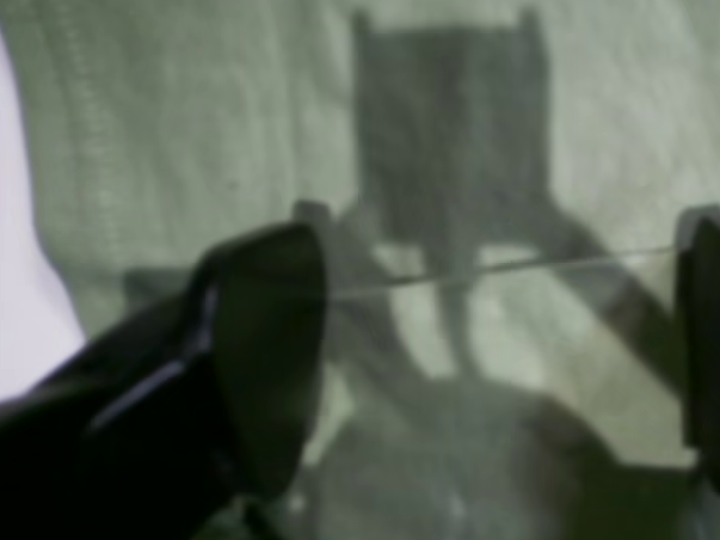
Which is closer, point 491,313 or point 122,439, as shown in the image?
point 122,439

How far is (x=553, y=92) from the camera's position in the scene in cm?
11.2

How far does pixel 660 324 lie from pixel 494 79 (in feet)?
0.171

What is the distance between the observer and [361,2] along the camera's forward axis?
0.123m

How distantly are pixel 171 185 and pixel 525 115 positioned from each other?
6.5 centimetres

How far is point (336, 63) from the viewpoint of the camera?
0.406 ft

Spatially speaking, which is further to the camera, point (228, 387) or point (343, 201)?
point (343, 201)

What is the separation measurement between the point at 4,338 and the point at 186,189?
0.056 metres

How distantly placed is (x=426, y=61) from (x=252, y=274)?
0.054 m

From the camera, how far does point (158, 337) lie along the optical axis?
8.3 centimetres

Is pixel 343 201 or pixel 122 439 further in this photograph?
pixel 343 201

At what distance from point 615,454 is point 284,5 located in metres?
0.100

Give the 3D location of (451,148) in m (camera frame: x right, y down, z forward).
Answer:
(0.017, -0.021, 0.116)

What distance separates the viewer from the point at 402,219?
119 mm

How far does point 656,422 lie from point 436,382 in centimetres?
4.0

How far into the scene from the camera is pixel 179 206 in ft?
0.424

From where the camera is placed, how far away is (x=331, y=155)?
12.4cm

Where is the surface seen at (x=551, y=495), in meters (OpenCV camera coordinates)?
(0.033, 0.040, 0.109)

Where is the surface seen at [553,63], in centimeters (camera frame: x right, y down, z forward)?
(3.4, -3.6, 11.3)

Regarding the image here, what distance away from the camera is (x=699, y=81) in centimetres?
10.6

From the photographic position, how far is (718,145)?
4.11 inches
